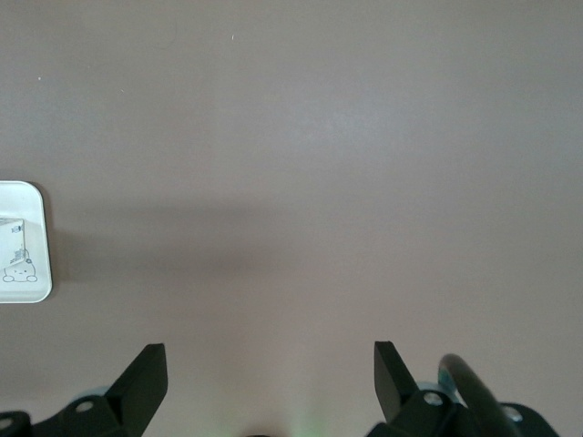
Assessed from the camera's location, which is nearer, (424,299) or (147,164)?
(147,164)

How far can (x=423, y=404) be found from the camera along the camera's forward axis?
10.2 cm

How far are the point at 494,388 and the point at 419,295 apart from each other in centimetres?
26.4

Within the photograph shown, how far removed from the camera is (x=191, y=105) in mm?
595

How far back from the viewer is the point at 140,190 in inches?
24.26

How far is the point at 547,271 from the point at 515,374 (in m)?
0.220

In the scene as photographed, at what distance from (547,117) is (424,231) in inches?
11.47

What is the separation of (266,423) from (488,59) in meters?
0.796

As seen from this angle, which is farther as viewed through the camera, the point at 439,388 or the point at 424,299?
the point at 424,299

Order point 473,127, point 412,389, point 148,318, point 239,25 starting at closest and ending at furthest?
point 412,389, point 239,25, point 473,127, point 148,318

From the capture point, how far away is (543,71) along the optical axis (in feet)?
1.982

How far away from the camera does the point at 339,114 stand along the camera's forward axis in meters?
0.605

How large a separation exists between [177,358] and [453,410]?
2.193 feet

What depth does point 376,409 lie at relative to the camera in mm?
708

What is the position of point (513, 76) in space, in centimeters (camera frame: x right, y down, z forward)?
(38.0, -24.8, 60.4)

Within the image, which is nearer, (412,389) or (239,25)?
(412,389)

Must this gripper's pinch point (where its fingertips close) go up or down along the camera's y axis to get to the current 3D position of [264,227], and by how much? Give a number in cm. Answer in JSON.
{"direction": "up", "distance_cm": 4.7}

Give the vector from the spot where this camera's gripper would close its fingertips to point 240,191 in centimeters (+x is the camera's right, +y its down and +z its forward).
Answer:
(-8.2, -11.0, 45.9)

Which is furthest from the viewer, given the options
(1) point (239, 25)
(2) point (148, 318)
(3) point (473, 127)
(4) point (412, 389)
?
(2) point (148, 318)

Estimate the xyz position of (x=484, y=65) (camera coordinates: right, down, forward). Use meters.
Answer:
(0.327, -0.266, 0.599)

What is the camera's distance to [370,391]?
2.298ft

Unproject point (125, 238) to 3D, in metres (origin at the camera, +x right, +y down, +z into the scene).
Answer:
(-0.302, 0.032, 0.630)

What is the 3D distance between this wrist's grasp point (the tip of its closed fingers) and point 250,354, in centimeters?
55.6

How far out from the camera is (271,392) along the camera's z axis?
693 millimetres

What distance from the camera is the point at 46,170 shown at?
0.604m

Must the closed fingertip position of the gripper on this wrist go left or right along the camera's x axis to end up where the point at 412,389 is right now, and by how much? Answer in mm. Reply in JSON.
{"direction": "right", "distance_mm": 49}

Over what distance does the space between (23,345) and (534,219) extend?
98.6 centimetres
